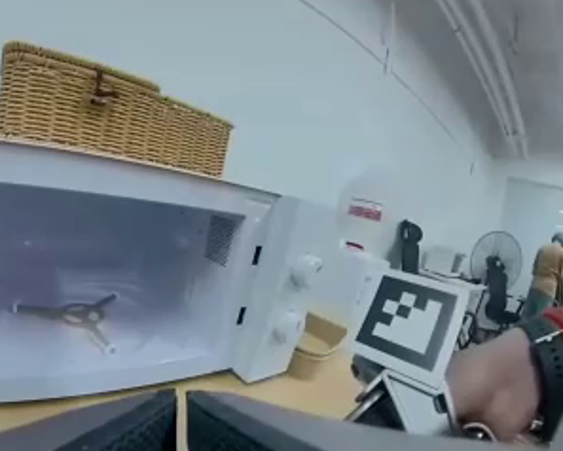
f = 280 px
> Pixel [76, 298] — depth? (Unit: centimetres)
That's 35.0 cm.
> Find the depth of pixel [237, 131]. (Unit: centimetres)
133.7 cm from the camera.
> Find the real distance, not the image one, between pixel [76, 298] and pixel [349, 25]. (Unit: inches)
87.4 in or so.
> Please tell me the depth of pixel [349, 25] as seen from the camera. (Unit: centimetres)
182.6 cm from the camera.
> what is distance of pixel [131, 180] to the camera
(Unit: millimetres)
Maybe 213 mm.
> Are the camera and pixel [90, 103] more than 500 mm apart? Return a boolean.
False
